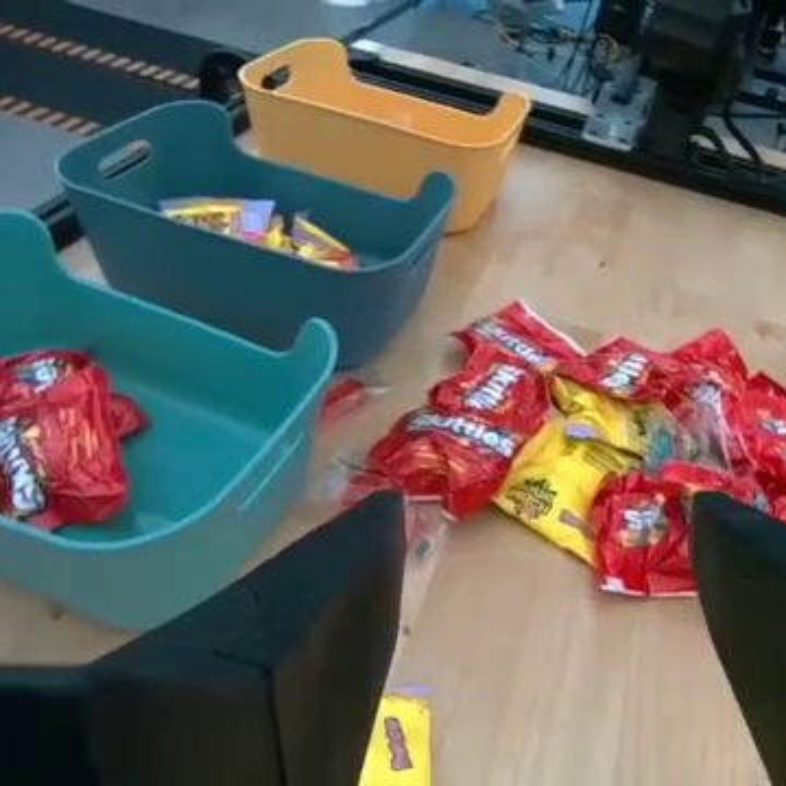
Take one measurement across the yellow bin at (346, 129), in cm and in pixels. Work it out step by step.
Real size ≈ 20.9 cm
Edges: (243, 69), (505, 169)
Size in the image = sqrt((505 - 243)^2 + (169 - 69)^2) = 280 px
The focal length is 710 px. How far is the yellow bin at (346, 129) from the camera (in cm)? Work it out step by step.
Depth = focal length * real size / size in the image = 710 * 20.9 / 280 = 53.0 cm
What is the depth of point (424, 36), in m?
3.422
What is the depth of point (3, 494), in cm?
29.1
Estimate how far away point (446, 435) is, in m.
0.352
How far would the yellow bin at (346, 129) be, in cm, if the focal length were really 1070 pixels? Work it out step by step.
Depth = focal length * real size / size in the image = 1070 * 20.9 / 280 = 79.9 cm
